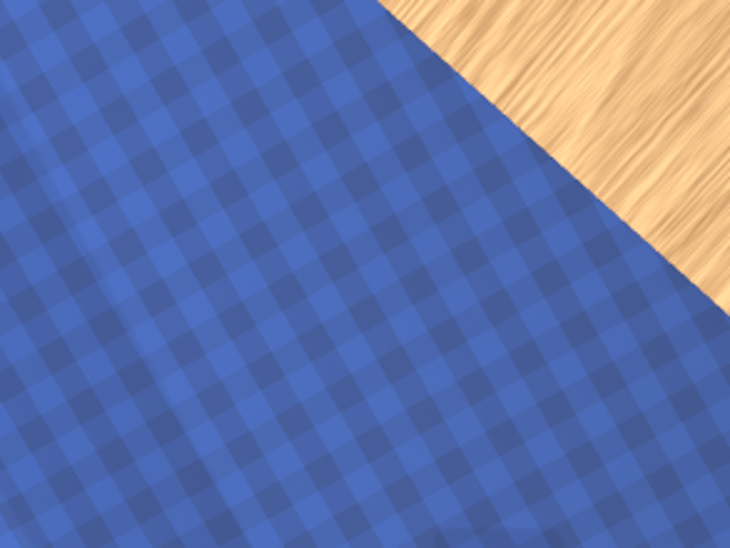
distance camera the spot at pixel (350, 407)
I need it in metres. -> Somewhere near 0.241 m.
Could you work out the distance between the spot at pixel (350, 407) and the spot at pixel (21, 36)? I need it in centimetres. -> Approximately 13.5 cm.
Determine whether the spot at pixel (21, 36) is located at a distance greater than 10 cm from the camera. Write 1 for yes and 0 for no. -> 1
